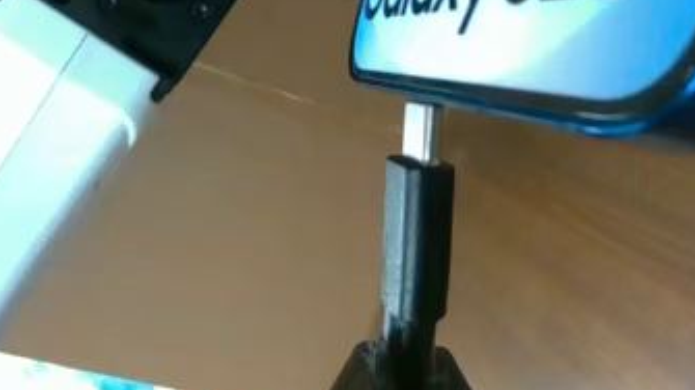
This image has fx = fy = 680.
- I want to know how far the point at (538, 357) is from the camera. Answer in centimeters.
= 52.9
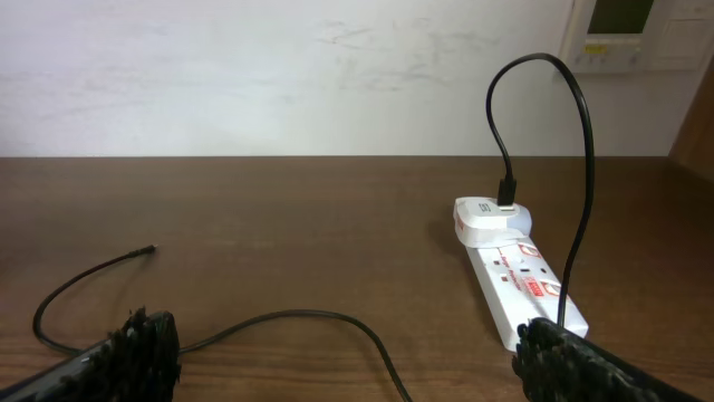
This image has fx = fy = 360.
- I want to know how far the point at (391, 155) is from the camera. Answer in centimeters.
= 63.3
